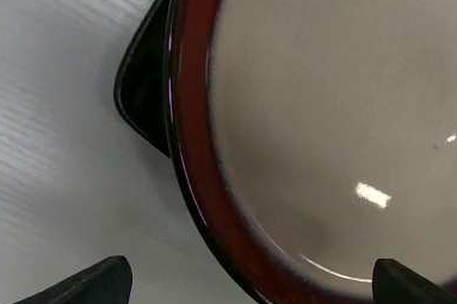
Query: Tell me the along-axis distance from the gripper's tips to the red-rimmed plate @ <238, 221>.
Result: About 2.0 centimetres
